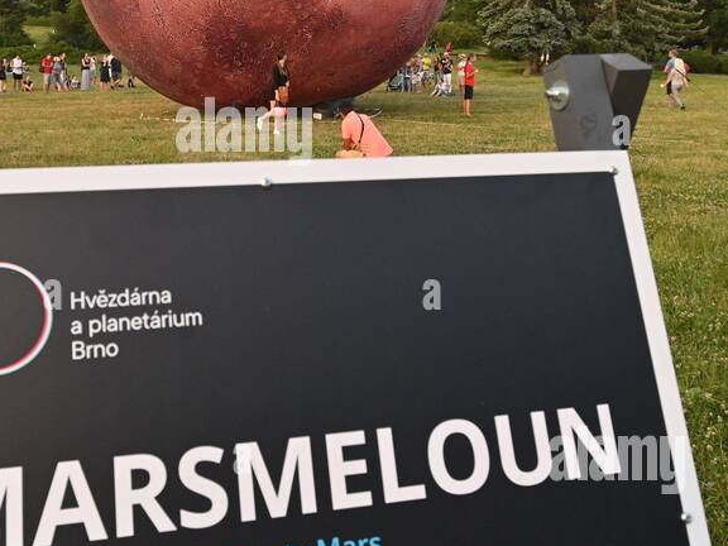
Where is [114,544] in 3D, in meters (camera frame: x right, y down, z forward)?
(-0.48, 0.51, 1.63)

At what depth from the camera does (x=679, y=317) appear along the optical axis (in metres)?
6.19

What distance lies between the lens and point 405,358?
75.9 inches

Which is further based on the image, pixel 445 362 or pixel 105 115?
pixel 105 115

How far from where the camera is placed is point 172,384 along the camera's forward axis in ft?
5.69

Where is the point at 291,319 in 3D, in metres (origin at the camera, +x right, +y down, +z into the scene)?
(-0.16, 0.10, 1.85)

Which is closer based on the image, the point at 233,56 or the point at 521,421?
the point at 521,421

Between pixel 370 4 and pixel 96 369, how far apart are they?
1182 centimetres

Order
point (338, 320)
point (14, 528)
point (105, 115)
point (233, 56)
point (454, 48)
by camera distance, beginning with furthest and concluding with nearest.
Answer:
1. point (454, 48)
2. point (105, 115)
3. point (233, 56)
4. point (338, 320)
5. point (14, 528)

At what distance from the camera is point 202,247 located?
71.6 inches

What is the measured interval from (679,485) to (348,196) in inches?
38.1

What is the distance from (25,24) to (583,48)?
48056mm

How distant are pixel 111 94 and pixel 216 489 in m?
29.8

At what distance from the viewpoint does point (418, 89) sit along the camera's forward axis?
112 ft

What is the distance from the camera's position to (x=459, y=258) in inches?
80.0

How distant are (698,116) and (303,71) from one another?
1389 cm

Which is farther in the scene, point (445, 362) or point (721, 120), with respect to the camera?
point (721, 120)

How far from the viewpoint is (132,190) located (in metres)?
1.79

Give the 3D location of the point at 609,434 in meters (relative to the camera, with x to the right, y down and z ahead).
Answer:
(0.54, 0.35, 2.06)

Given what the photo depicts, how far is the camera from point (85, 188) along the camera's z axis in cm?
177

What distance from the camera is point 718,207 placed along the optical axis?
10.1 metres

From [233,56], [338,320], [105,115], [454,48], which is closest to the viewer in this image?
[338,320]

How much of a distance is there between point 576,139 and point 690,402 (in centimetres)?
294
